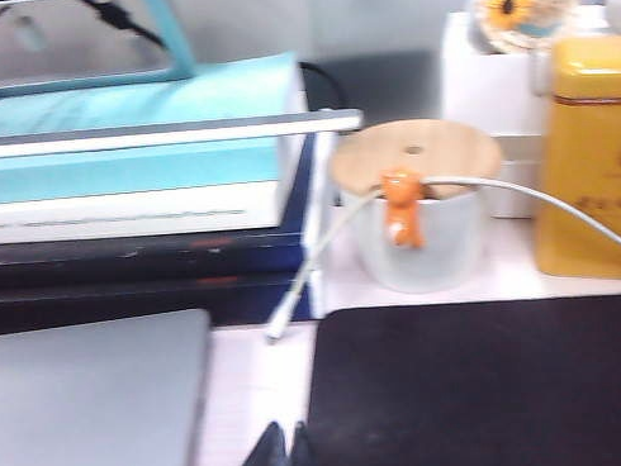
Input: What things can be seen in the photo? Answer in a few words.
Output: Books, cable, lidded jar, yellow tin, black mat, grey panel
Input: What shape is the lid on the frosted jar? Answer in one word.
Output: Round
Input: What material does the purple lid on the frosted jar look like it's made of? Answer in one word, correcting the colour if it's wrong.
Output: Tan
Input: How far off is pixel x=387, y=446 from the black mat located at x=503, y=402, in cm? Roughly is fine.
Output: roughly 6 cm
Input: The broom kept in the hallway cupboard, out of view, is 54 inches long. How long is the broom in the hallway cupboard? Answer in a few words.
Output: 54 inches long
